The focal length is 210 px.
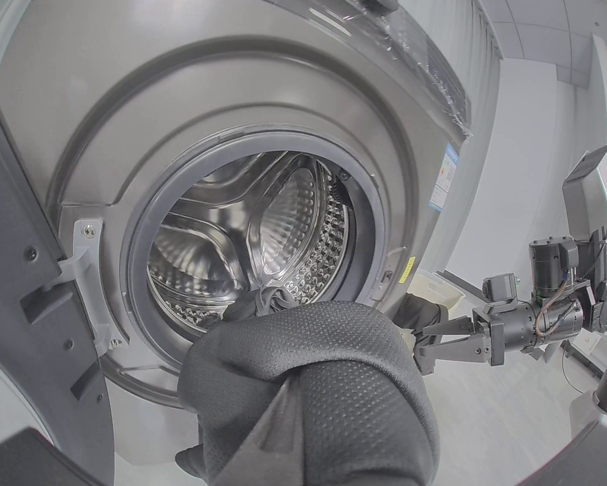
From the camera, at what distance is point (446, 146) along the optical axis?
28.6 centimetres

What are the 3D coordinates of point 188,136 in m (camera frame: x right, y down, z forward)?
(-0.086, -0.081, 0.136)

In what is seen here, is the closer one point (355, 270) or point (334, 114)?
point (334, 114)

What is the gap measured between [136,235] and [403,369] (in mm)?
193

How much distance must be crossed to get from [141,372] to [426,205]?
1.554 ft

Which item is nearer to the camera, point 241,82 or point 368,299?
point 241,82

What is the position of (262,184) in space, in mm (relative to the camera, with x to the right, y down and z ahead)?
(-97, -140, 482)

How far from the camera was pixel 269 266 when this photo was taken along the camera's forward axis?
58.4 centimetres

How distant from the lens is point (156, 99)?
0.369 ft

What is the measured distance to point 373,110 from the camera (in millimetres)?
203

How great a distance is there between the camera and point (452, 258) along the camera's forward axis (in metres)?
2.060

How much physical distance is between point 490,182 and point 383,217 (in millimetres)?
2443

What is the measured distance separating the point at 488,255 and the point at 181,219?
260.6 centimetres

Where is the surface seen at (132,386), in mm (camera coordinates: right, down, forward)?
(-206, 164, 165)

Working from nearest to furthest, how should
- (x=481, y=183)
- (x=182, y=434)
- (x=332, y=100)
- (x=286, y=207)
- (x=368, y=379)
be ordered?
(x=368, y=379)
(x=332, y=100)
(x=182, y=434)
(x=286, y=207)
(x=481, y=183)

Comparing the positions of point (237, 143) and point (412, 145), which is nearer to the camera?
point (237, 143)

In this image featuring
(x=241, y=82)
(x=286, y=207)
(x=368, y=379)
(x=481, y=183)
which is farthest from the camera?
(x=481, y=183)

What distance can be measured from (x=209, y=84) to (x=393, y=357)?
20.5cm

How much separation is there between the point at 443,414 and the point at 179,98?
3.389 feet

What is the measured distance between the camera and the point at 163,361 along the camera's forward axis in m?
0.184

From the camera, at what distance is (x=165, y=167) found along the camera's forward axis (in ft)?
0.438

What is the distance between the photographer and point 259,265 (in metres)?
0.559

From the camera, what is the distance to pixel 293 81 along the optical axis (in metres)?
0.156
